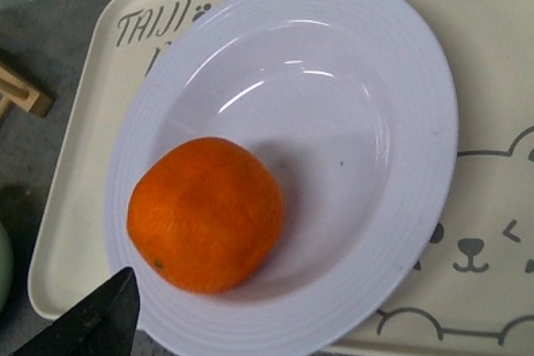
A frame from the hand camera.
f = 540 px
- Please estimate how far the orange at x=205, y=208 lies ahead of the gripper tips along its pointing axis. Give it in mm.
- Still 125 mm.
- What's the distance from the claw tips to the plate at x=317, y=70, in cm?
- About 24.2 cm from the plate at x=317, y=70.
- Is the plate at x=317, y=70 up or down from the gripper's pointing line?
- You'd move down.
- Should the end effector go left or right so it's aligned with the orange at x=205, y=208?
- Left, judging by the image.
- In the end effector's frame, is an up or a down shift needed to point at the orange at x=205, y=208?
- You'd move down.
